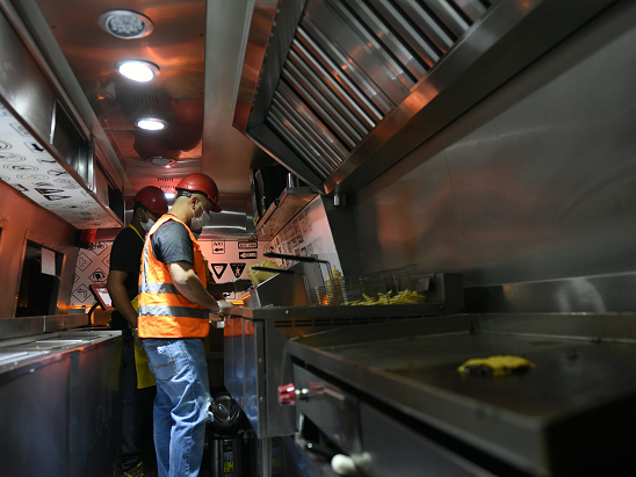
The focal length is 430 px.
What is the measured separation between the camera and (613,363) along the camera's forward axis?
2.47 feet

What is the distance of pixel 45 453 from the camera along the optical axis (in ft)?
5.39

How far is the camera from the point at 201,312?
2.38 metres

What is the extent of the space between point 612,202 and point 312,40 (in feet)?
4.41

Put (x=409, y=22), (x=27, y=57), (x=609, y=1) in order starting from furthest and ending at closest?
(x=27, y=57) > (x=409, y=22) > (x=609, y=1)

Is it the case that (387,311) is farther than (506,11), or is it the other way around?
(387,311)

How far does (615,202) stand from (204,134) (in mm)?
3137

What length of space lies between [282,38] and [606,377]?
1798mm

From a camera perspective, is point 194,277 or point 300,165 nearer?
point 194,277

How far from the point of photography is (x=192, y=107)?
2.76 meters

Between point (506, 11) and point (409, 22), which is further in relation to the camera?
point (409, 22)

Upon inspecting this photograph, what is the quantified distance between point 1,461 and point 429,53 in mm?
1956

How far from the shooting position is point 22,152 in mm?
2329

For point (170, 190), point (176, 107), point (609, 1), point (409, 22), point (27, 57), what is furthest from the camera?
point (170, 190)

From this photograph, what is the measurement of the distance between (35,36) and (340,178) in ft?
5.77

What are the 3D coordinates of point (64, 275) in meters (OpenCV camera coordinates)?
(-2.56, 0.37, 4.36)

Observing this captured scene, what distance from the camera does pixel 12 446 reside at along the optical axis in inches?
55.3

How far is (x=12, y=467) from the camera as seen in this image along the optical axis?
139cm

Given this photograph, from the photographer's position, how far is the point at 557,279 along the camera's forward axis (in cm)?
140

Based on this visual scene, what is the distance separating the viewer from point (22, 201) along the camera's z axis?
3131 mm

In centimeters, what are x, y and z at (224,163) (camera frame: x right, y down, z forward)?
(-94, -76, 435)

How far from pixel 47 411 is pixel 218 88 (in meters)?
2.20

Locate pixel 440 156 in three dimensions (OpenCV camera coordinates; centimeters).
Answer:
(56, -38, 197)
